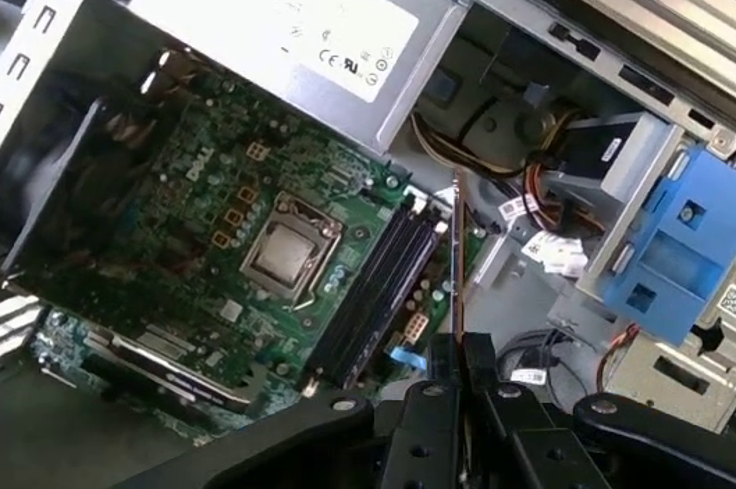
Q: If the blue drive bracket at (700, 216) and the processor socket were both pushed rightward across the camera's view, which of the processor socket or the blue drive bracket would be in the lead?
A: The blue drive bracket.
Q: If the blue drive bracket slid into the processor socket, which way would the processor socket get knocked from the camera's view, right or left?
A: Left.
